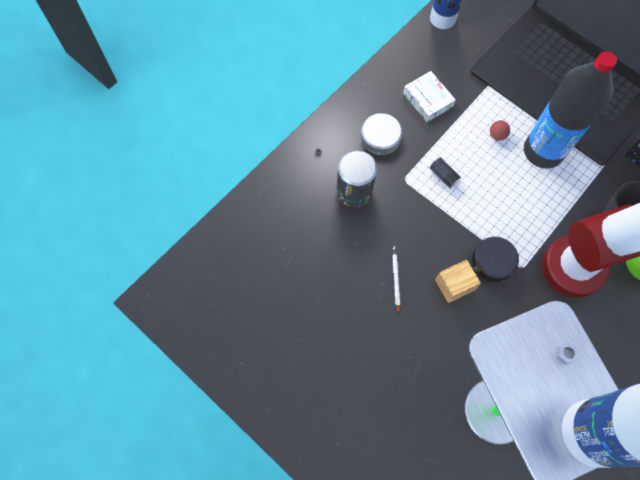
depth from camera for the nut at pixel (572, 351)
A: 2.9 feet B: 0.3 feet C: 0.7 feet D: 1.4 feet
A
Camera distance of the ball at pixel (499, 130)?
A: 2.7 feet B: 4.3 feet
B
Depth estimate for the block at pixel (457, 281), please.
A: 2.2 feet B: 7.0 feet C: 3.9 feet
C
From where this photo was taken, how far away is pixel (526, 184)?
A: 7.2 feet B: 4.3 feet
B
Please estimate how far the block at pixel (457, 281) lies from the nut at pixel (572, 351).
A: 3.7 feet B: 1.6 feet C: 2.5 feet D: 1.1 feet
D
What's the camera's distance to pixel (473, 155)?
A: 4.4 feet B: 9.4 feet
A
